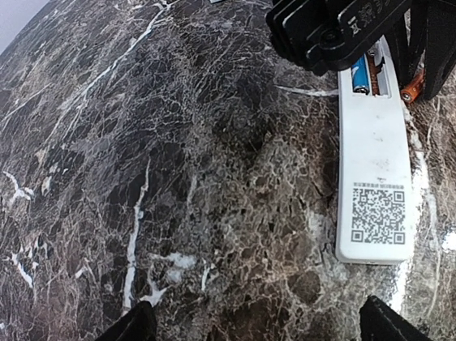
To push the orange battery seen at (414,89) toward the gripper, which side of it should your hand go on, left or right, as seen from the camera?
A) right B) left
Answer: A
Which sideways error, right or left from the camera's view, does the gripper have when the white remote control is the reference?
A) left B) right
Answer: A
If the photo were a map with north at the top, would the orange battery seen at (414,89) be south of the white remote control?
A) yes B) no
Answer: B
